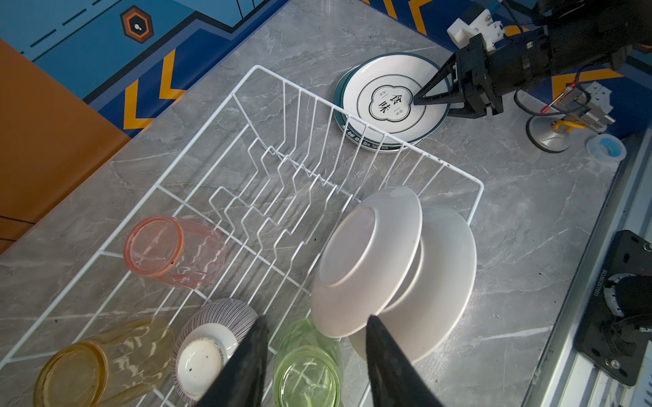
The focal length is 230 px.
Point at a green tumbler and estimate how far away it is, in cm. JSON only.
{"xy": [306, 370], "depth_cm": 21.0}
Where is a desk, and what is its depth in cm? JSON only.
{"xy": [529, 211], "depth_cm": 37.1}
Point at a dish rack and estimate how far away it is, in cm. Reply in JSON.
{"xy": [268, 197], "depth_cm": 38.2}
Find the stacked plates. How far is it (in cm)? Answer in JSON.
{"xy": [384, 102], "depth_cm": 41.5}
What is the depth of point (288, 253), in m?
0.353
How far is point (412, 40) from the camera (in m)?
0.484
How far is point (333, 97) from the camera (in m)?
0.425
